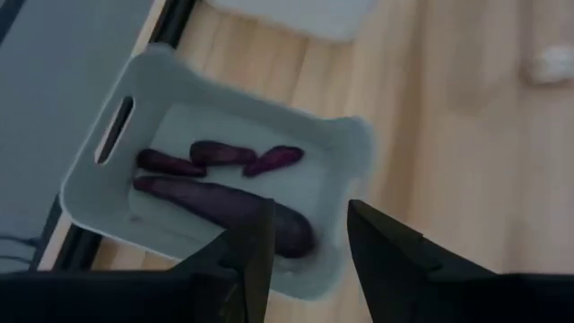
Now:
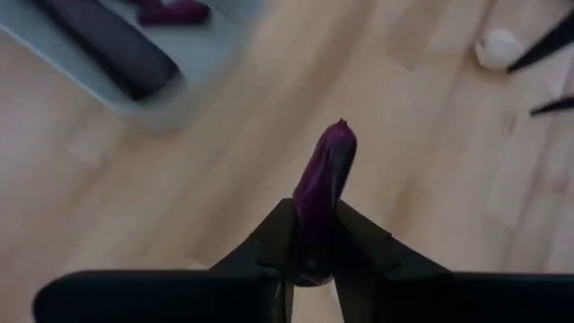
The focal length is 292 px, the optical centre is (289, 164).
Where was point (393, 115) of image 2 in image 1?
[477, 166]
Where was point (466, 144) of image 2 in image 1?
[553, 164]
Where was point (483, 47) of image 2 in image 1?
[540, 66]
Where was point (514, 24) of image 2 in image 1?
[558, 22]
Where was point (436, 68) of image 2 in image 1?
[499, 103]
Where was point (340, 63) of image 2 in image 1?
[415, 137]
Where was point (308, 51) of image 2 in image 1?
[386, 138]
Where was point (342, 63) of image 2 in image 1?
[417, 136]
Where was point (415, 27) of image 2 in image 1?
[467, 71]
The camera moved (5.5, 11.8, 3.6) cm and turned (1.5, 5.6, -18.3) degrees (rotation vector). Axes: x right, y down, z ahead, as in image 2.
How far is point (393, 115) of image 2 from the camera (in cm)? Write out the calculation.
In image 1: (477, 166)
Lens distortion: small
Corrected for the turn = (477, 166) rotated by (-1.5, -5.6, 18.3) degrees = (429, 225)
Parallax in y = 225 - 115 = 110 px
Pixels from centre = 225 - 164 = 61 px
Depth = (focal length · move down - pixels from centre · move ahead) / parallax = (292 · 11.8 - 61 · 3.6) / 110 = (3445.6 - 219.6) / 110 = 3226 / 110 = 29.3 cm
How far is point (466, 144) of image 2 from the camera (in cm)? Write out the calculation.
In image 1: (553, 164)
Lens distortion: small
Corrected for the turn = (553, 164) rotated by (-1.5, -5.6, 18.3) degrees = (493, 244)
Parallax in y = 244 - 144 = 100 px
Pixels from centre = 244 - 164 = 80 px
Depth = (focal length · move down - pixels from centre · move ahead) / parallax = (292 · 11.8 - 80 · 3.6) / 100 = (3445.6 - 288) / 100 = 3157.6 / 100 = 31.6 cm
